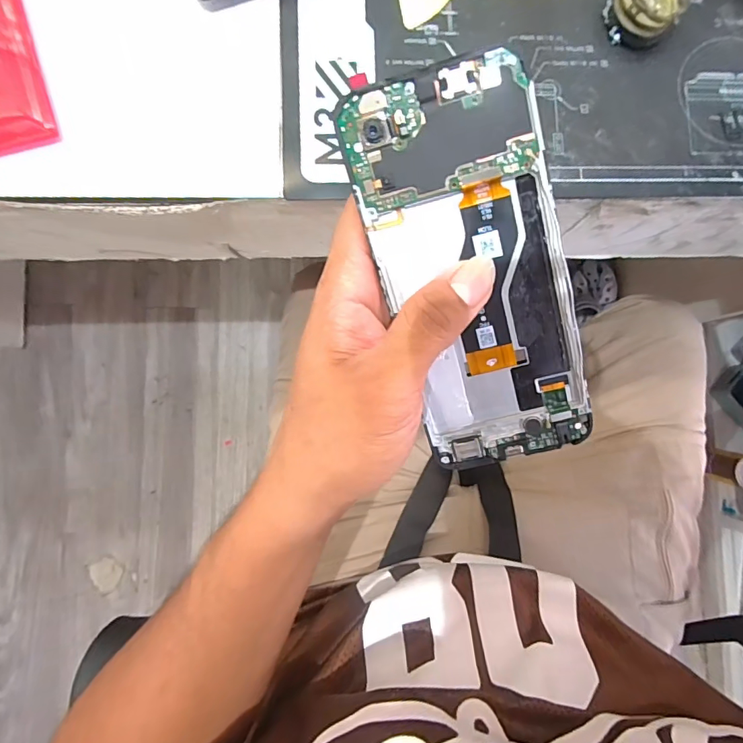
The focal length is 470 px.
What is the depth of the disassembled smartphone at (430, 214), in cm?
19.2
